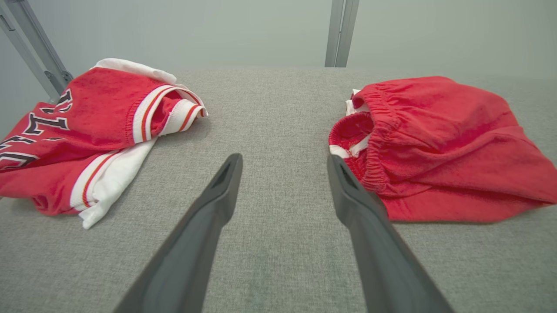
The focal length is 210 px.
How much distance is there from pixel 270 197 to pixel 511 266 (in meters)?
0.183

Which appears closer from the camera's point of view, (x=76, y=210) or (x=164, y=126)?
(x=76, y=210)

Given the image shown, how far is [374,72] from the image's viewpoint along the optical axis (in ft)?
1.241

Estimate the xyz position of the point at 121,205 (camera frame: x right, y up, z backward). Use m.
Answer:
(-0.136, -0.049, -0.180)

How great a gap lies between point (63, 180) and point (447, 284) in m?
0.304

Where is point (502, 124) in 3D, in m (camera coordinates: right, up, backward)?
(0.185, 0.021, -0.167)

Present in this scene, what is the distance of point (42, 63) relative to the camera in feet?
2.413

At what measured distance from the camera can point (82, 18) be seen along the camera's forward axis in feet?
2.128

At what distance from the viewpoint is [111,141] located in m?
0.204

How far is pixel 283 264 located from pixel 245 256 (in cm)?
2.8

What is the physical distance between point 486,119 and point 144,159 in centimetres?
31.2

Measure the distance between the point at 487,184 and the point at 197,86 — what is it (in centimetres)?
36.7

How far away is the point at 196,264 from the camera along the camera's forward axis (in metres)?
0.062

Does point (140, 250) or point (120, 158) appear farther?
point (120, 158)

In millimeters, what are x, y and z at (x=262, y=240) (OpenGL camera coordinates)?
(-12, -68, -157)

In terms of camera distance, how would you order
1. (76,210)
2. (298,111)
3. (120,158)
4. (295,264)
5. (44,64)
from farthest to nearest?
(44,64)
(298,111)
(120,158)
(76,210)
(295,264)

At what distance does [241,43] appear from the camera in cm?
68.1

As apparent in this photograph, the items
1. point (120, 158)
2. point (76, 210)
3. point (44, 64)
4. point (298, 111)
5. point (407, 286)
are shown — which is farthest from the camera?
point (44, 64)

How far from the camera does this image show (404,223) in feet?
0.537

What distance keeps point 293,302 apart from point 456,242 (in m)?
0.128

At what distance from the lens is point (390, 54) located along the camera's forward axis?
674 millimetres

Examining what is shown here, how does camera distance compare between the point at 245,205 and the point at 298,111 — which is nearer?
the point at 245,205

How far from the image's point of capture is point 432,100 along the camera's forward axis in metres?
0.171
